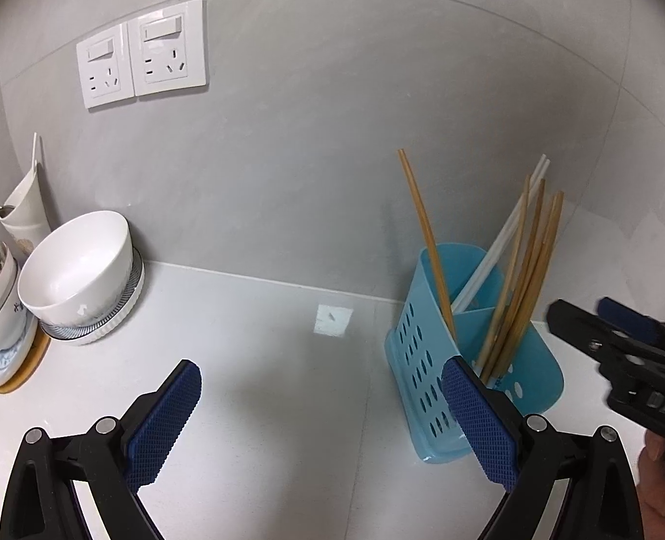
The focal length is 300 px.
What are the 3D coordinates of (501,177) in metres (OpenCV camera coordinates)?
(0.161, -0.089, 0.243)

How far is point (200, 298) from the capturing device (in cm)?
35.4

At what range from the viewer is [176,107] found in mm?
233

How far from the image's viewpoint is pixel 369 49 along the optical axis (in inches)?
7.42

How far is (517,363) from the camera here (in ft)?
0.698

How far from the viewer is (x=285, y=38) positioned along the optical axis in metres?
0.188

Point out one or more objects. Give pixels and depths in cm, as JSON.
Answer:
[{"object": "bowls", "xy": [79, 272], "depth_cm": 32.6}, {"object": "white tabletop", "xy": [274, 400], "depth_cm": 27.2}]

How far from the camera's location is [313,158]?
26.3 cm

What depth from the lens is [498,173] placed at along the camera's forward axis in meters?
0.242

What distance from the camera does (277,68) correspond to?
0.677 ft

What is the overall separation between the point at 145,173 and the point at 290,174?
0.581 feet

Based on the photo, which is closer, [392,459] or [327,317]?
[392,459]

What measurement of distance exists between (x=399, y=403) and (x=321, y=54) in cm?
32.9

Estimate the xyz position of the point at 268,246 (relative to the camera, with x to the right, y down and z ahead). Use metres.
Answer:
(-0.074, -0.028, 0.343)

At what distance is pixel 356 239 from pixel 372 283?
0.068 metres

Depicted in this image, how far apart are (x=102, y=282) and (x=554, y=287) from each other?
1.807ft

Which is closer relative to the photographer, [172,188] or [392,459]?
[392,459]

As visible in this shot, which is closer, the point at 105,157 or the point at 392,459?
the point at 392,459
